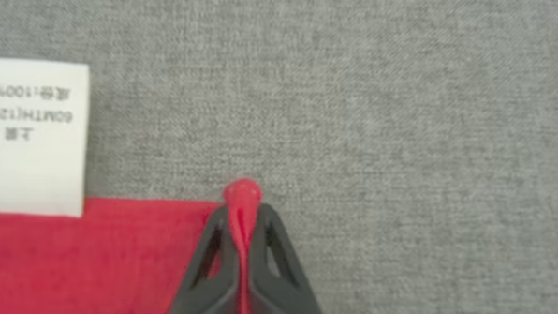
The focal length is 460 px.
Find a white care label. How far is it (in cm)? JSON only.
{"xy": [20, 143], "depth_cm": 9.9}
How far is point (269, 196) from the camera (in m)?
0.106
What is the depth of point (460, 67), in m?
0.122
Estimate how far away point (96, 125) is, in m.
0.112
